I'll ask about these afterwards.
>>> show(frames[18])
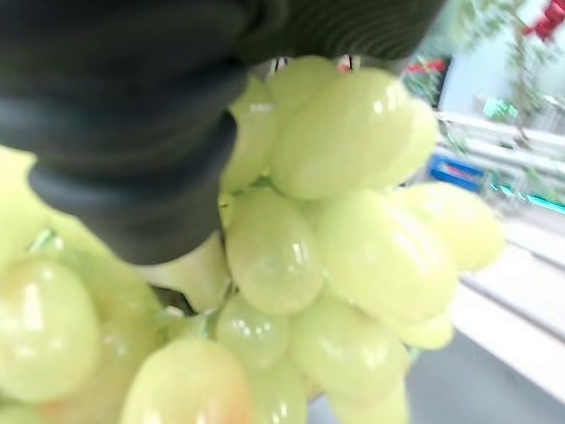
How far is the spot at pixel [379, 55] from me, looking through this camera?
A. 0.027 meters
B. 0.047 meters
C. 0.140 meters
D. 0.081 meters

D. 0.081 meters

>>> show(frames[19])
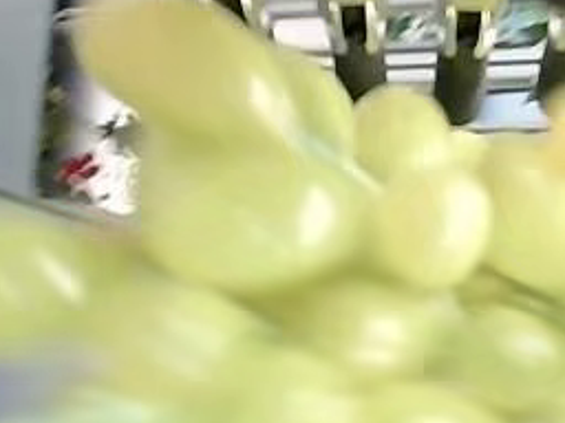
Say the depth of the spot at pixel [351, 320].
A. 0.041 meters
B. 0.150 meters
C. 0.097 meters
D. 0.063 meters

C. 0.097 meters

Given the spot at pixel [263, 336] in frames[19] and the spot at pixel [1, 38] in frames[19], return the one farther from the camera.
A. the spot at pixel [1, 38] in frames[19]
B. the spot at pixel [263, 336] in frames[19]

A. the spot at pixel [1, 38] in frames[19]

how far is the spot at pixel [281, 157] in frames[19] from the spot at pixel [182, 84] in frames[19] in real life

0.016 meters

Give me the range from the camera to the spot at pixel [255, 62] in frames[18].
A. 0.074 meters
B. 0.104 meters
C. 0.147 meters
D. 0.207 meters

A. 0.074 meters

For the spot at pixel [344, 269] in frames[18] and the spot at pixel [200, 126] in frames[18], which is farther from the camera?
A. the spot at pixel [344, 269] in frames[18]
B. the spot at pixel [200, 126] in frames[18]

A. the spot at pixel [344, 269] in frames[18]

